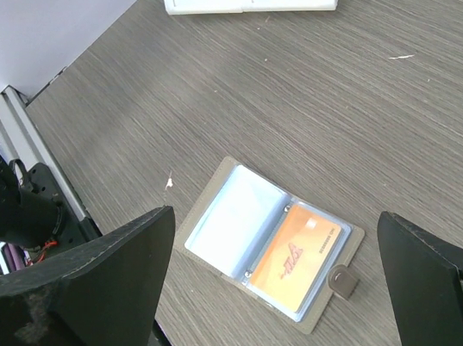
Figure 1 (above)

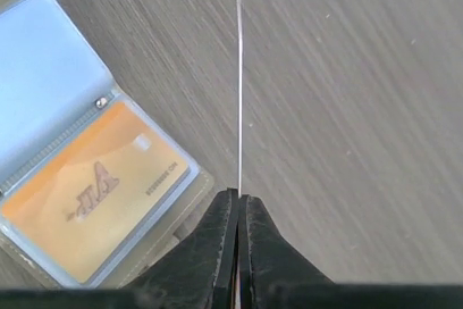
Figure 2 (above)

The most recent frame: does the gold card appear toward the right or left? Left.
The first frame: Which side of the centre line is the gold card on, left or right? Right.
